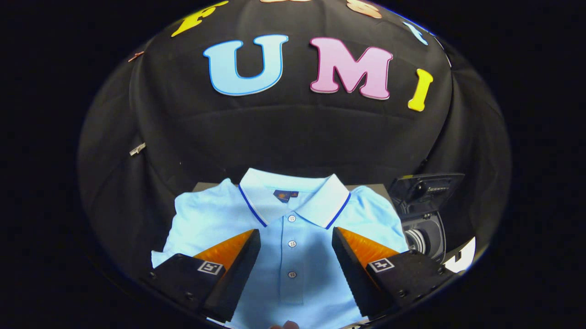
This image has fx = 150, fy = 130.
How much distance separates the camera from the point at [336, 125]?
A) 1.833 metres B) 0.604 metres C) 0.347 metres D) 1.052 metres
=> B
What's the depth to the point at [249, 234]?
A) 0.221 metres B) 0.620 metres C) 0.370 metres D) 0.131 metres
=> D
For this image, determine the depth of the light blue polo shirt at pixel [293, 246].
A) 0.169 metres B) 0.340 metres
=> A
What's the distance to the point at [287, 68] from the camera position?
A) 0.232 metres B) 0.802 metres C) 0.432 metres D) 0.125 metres
=> C
How do the point at [216, 252] and the point at [196, 133] compare, which is closer to the camera?
A) the point at [216, 252] B) the point at [196, 133]
=> A
